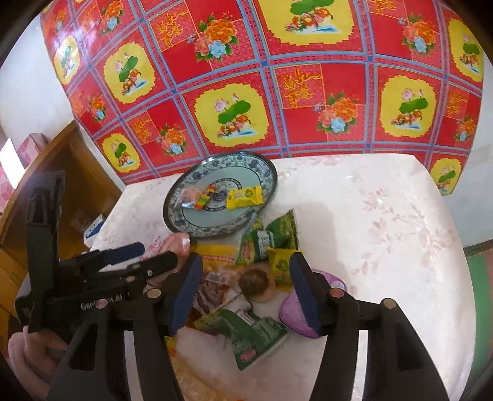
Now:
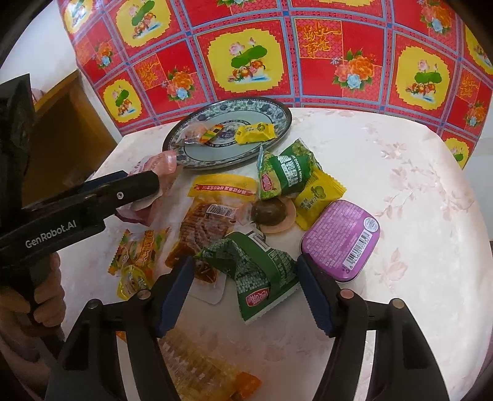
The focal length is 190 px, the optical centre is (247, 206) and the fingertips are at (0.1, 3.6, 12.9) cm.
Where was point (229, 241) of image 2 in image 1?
[222, 319]
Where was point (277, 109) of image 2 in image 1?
[264, 166]
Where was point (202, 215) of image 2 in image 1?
[202, 282]
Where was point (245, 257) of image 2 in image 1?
[235, 330]
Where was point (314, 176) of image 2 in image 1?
[292, 248]
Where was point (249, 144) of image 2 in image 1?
[239, 209]
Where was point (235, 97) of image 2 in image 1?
[225, 152]
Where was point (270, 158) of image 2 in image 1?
[255, 229]
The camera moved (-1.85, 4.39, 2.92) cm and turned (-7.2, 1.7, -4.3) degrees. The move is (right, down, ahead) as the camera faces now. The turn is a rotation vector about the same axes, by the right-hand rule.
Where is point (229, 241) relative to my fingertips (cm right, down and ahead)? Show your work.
Match in image 1: (222, 319)
Lens distortion: too large to triangulate
Estimated depth ≈ 11.0 cm
Right of the camera = (x − centre x) × depth ÷ focal length = (229 − 247) × 11.0 ÷ 190 = -1.0 cm
Down from the camera = (y − centre y) × depth ÷ focal length = (241 − 206) × 11.0 ÷ 190 = 2.0 cm
From the fingertips = (right, down, depth) − fingertips = (-1.0, 2.0, 11.0) − (0.1, 3.6, 12.9) = (-1.1, -1.6, -1.9) cm
Between the fingers? no
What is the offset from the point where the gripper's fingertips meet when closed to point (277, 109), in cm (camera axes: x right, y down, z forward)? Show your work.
Match in image 1: (264, 166)
Lens distortion: too large to triangulate
Estimated depth ≈ 23.9 cm
Right of the camera ≈ 4.2 cm
Down from the camera ≈ -13.6 cm
From the fingertips = (right, down, depth) − fingertips = (4.2, -13.6, 23.9) − (0.1, 3.6, 12.9) = (4.1, -17.2, 11.0) cm
Between the fingers? no
